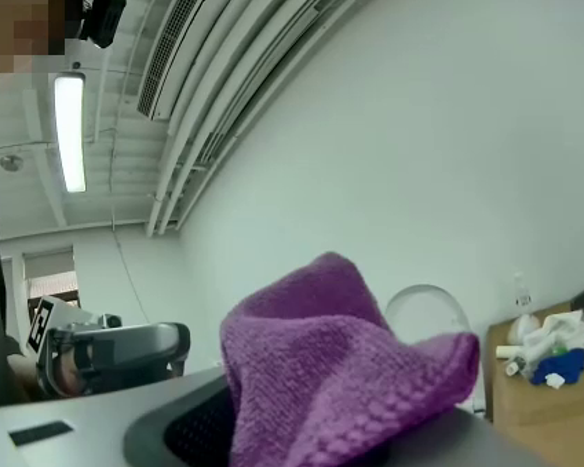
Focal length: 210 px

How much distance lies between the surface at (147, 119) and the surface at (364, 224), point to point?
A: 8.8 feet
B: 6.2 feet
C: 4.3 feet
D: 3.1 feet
B
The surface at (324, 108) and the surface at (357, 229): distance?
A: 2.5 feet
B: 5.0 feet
A
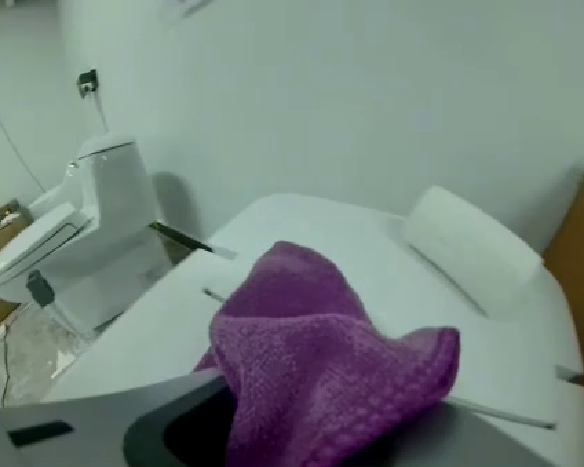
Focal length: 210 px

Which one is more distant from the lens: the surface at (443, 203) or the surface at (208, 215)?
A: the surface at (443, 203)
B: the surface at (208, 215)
B
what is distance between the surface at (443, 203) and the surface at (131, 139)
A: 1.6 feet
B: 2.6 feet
B
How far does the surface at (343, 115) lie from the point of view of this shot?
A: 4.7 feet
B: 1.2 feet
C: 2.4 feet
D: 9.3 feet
B
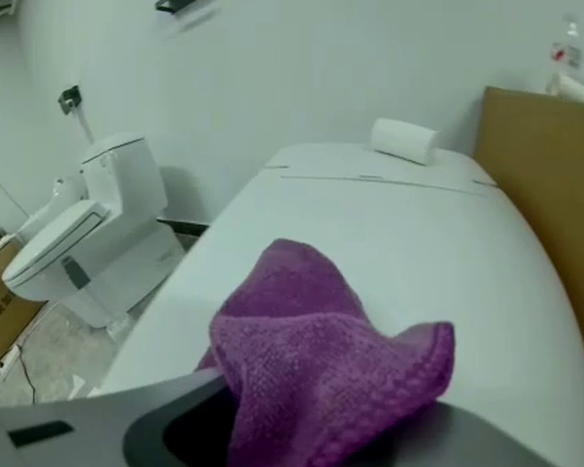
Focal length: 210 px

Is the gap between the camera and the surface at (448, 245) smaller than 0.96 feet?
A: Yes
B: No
A
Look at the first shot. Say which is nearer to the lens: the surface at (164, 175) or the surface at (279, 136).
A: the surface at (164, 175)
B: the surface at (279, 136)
B
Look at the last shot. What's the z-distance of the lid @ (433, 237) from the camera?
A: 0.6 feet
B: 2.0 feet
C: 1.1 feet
A
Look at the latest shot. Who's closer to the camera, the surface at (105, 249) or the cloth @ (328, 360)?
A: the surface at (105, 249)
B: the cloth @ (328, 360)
B
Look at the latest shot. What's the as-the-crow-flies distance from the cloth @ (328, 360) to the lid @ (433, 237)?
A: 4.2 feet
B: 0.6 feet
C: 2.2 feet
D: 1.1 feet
B
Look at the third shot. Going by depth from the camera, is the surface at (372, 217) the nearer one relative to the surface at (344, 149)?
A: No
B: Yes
B
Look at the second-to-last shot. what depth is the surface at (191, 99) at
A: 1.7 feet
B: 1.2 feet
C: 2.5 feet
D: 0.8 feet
A
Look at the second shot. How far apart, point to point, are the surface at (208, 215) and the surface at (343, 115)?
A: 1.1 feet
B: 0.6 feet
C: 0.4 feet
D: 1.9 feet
D
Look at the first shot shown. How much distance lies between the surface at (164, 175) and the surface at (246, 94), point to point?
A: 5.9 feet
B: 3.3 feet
B
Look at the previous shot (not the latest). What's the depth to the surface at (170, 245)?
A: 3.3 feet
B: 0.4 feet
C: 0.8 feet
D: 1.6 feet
A
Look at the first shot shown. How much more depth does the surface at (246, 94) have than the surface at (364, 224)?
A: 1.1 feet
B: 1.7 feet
A
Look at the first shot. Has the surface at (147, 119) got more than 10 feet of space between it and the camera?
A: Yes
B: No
B
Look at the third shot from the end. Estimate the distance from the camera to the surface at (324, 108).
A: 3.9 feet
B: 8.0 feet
A
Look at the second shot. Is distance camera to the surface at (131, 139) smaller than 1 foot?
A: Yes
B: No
B
